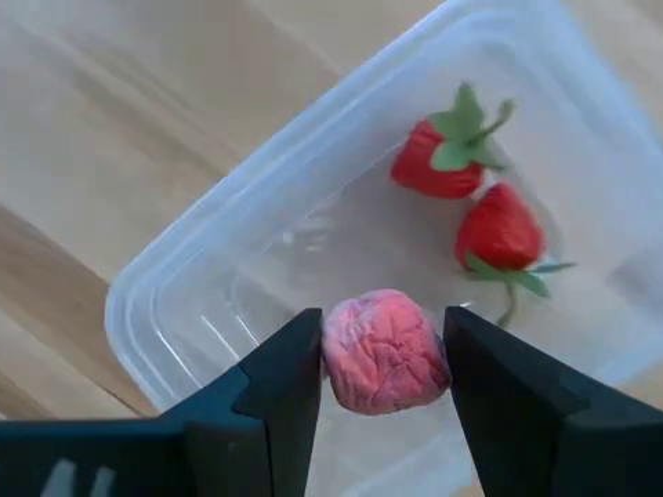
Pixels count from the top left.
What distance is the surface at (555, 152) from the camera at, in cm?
about 17.6 cm
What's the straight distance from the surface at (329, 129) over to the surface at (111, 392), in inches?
about 6.0 in
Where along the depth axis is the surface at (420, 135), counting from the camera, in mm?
about 160 mm
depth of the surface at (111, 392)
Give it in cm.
about 20.3 cm
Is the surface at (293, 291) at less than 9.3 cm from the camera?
nope
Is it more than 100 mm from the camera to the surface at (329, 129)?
yep
